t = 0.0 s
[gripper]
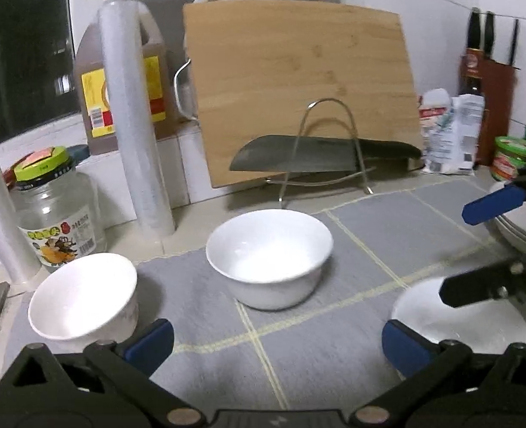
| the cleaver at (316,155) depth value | 41.5 cm |
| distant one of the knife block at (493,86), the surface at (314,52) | the knife block at (493,86) |
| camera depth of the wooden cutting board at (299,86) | 40.4 cm |
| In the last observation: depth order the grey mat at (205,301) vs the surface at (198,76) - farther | the surface at (198,76) |
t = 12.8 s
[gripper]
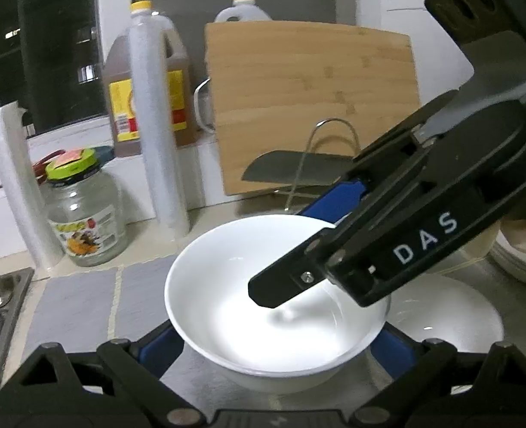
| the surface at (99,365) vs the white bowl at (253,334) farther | the white bowl at (253,334) |
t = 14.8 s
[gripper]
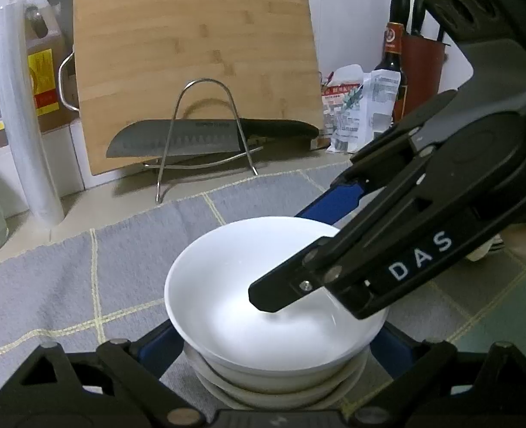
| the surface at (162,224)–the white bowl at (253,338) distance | 23.1 cm |
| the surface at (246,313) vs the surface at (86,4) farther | the surface at (86,4) |
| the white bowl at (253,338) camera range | 16.8 cm |
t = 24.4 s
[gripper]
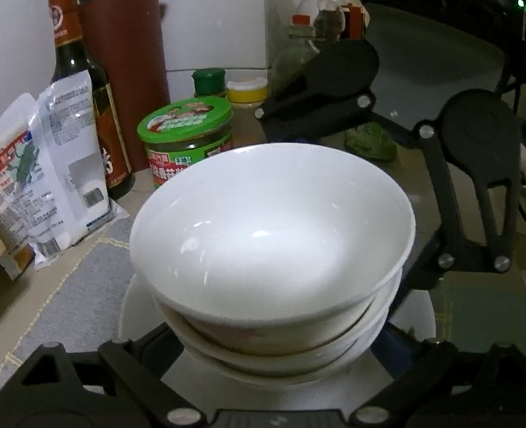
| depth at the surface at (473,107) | 12.2 cm |
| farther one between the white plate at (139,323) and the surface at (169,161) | the surface at (169,161) |
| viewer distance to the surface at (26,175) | 23.0 cm |
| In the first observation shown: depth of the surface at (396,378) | 19.8 cm |
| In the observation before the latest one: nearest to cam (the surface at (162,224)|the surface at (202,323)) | the surface at (202,323) |
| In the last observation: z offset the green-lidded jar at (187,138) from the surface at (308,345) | 20.4 cm |
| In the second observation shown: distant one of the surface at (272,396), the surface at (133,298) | the surface at (133,298) |
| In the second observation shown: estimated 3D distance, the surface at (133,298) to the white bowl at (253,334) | 22.1 cm |
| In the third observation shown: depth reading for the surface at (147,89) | 36.7 cm |
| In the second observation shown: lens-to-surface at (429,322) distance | 24.9 cm |
